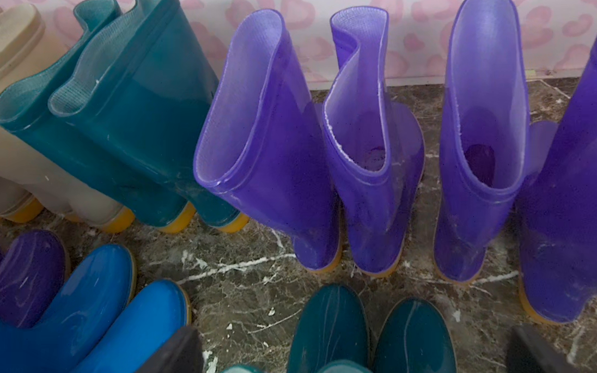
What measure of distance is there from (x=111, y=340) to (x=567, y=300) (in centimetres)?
46.5

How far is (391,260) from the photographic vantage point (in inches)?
16.91

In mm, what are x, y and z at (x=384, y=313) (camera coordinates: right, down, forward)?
(104, 137, 439)

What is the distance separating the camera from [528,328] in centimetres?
8.9

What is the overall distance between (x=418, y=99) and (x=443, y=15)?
0.128 meters

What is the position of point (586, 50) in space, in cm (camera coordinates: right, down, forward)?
(46.2, -20.1, 50.5)

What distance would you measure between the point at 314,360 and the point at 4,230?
0.550 m

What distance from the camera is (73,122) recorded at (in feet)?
1.041

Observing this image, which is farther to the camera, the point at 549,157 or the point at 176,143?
the point at 176,143

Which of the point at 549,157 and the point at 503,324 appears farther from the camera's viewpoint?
the point at 503,324

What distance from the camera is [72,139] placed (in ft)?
1.218

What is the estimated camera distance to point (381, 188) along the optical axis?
9.36 inches

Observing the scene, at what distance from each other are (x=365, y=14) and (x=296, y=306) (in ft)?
1.079

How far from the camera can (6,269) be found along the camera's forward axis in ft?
1.803

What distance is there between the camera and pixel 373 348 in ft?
1.389

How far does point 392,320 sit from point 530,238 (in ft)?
0.543

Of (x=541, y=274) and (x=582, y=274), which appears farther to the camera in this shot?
(x=541, y=274)

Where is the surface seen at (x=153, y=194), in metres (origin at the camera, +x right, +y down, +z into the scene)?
(-0.177, 0.005, 0.498)

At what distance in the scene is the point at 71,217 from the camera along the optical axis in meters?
0.611

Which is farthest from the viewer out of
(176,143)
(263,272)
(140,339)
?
(263,272)

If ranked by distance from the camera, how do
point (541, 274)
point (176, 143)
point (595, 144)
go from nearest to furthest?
1. point (595, 144)
2. point (541, 274)
3. point (176, 143)

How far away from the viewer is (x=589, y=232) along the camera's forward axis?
222 mm

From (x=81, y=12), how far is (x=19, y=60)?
0.245 ft
